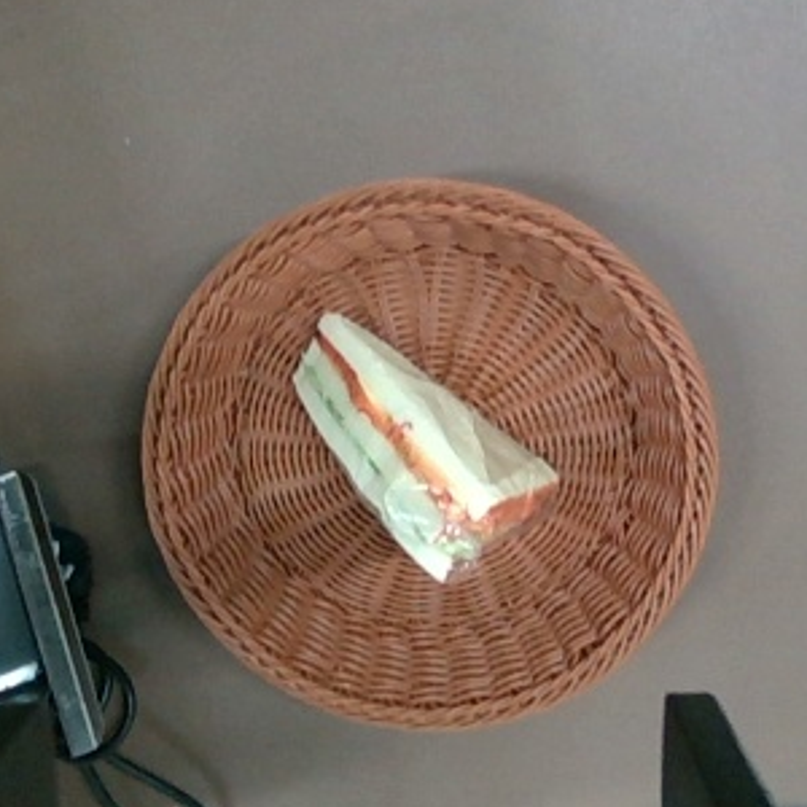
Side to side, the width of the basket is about 29.4 centimeters.
